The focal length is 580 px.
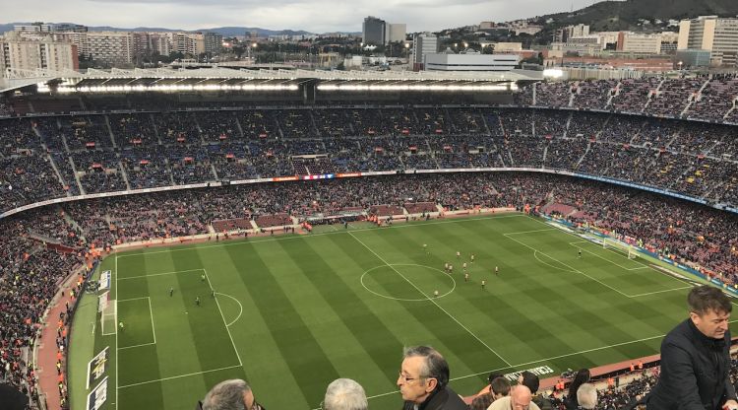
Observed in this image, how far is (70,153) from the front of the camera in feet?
216

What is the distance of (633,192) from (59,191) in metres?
65.8

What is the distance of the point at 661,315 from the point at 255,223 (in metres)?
41.4

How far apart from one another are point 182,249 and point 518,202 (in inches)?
1672

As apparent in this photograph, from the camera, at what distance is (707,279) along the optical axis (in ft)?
173

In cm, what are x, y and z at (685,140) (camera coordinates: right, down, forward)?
(3989, -813, 7319)

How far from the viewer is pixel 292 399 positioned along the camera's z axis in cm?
3164

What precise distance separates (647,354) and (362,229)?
33997 mm

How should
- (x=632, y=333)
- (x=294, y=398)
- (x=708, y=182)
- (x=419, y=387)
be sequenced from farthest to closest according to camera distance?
1. (x=708, y=182)
2. (x=632, y=333)
3. (x=294, y=398)
4. (x=419, y=387)

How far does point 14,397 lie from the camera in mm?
4801

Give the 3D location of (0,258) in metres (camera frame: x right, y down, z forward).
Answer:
(-29.25, 4.26, 46.06)

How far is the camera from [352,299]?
45.7m

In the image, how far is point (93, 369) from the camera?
3400 centimetres

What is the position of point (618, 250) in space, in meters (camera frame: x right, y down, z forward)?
(25.44, 4.67, 59.19)

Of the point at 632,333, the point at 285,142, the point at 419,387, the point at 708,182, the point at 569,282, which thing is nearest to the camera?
the point at 419,387

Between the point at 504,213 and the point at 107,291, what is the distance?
47.3m

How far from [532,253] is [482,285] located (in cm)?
1153

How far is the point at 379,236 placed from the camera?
62625mm

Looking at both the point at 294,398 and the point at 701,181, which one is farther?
the point at 701,181

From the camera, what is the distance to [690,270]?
54.7 meters

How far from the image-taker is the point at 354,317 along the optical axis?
138 ft

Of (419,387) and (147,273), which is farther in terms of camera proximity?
(147,273)

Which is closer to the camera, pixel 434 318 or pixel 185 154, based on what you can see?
pixel 434 318
